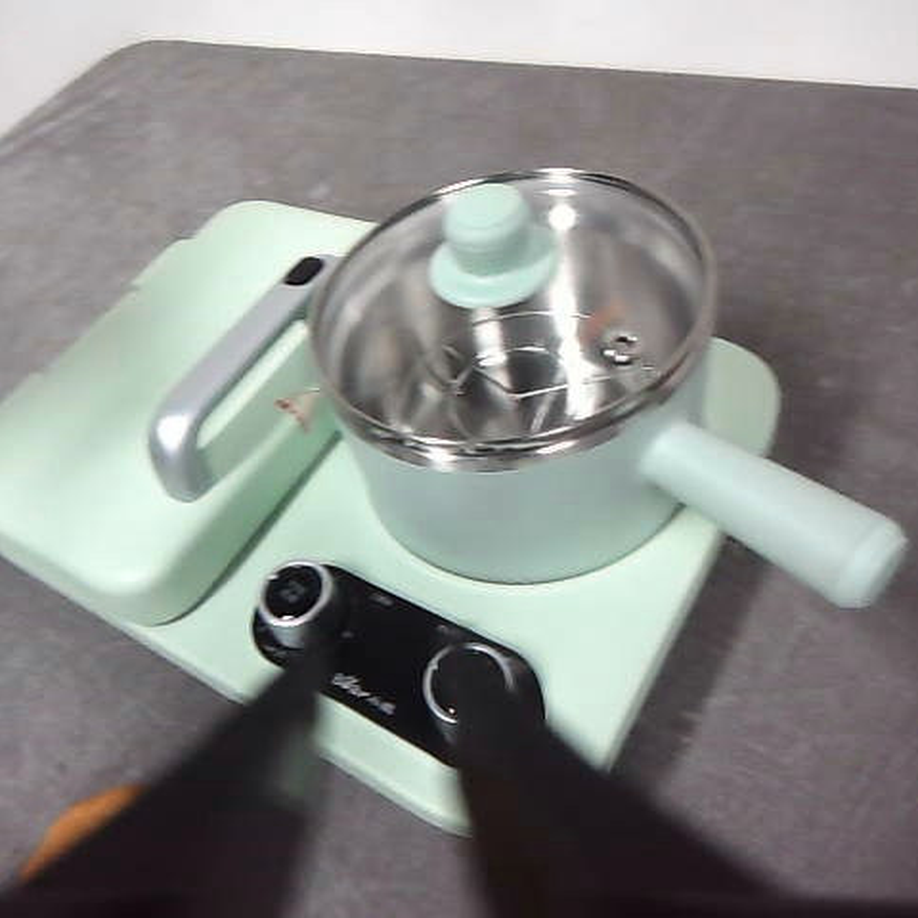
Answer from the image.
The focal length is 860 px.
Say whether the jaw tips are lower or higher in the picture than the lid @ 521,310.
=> Lower.
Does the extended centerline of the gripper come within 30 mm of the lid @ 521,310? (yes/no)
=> No.
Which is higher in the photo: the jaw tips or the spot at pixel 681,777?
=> The jaw tips.
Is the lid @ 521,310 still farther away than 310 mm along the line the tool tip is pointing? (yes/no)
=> No.
